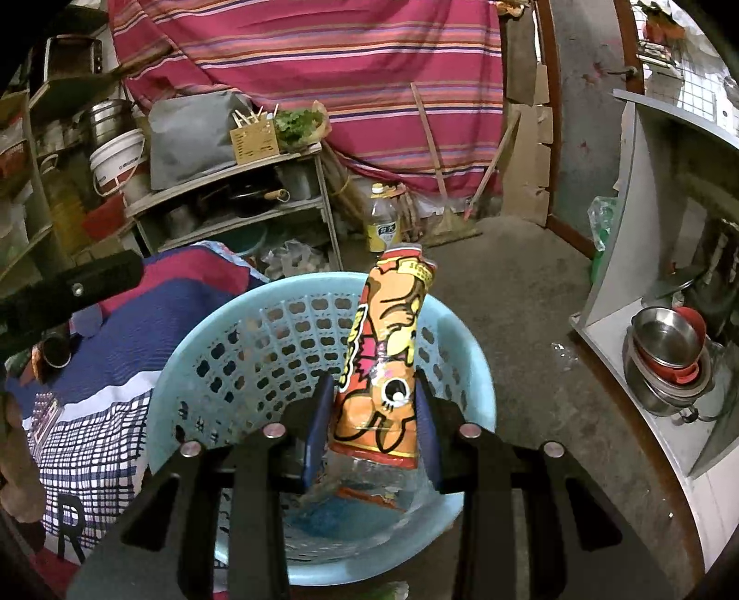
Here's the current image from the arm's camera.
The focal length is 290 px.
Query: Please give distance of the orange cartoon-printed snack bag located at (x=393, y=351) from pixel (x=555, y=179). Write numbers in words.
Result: One hundred fifty-seven centimetres.
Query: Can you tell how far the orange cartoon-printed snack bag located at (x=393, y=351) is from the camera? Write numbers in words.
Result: Eleven centimetres.
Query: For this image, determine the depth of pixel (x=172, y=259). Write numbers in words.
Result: Thirty-eight centimetres.
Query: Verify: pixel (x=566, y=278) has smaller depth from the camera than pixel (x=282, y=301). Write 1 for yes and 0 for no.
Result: 0
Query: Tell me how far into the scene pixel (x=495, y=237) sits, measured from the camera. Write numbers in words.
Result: One hundred thirty-two centimetres.
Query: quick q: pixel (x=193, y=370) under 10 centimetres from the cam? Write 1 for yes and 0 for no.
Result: 0
